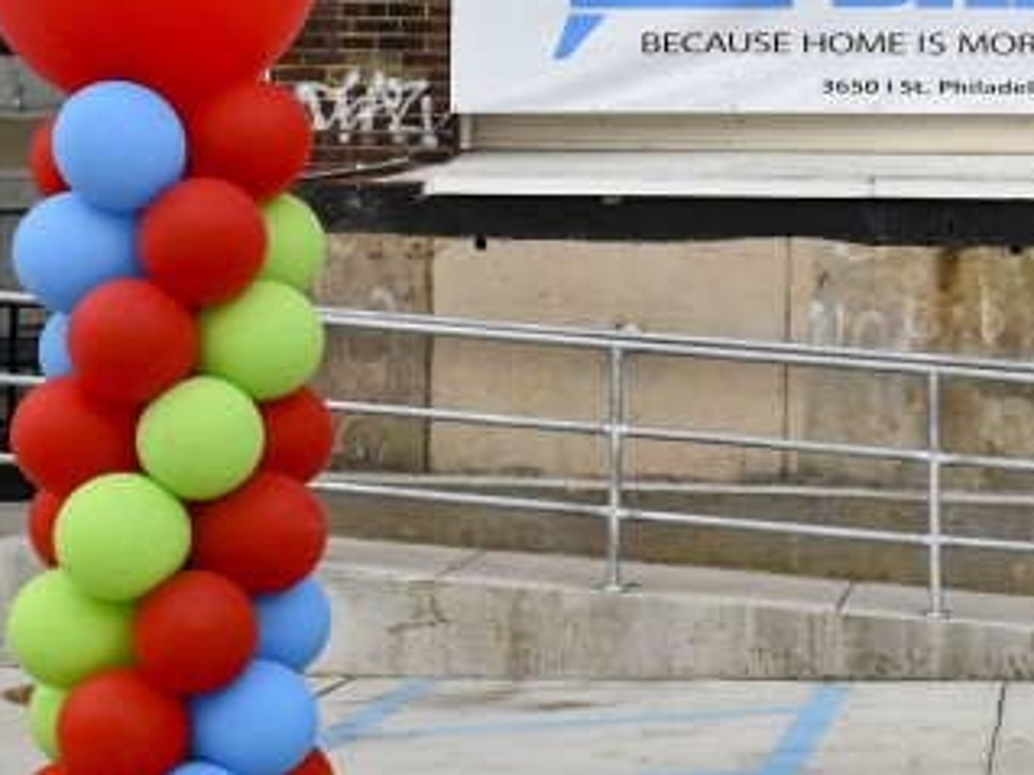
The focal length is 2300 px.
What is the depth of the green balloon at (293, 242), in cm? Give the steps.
Edges: (295, 195), (292, 287)
Actual span ≈ 15.1 cm
Span in the image = √((295 − 292)² + (287 − 195)²) = 92 px
Distance = focal length × actual span / span in the image = 2300 × 15.1 / 92 = 377.5 cm
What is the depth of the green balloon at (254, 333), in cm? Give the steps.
Edges: (199, 337), (325, 337)
Actual span ≈ 19.8 cm
Span in the image = 325 − 199 = 126 px
Distance = focal length × actual span / span in the image = 2300 × 19.8 / 126 = 361.4 cm
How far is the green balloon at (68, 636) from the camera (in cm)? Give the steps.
Edges: (5, 629), (128, 629)
Actual span ≈ 19.1 cm
Span in the image = 128 − 5 = 123 px
Distance = focal length × actual span / span in the image = 2300 × 19.1 / 123 = 357.2 cm
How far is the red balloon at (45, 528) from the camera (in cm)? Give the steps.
Edges: (50, 490), (43, 566)
Actual span ≈ 12.3 cm
Span in the image = √((50 − 43)² + (566 − 490)²) = 76 px
Distance = focal length × actual span / span in the image = 2300 × 12.3 / 76 = 372.2 cm
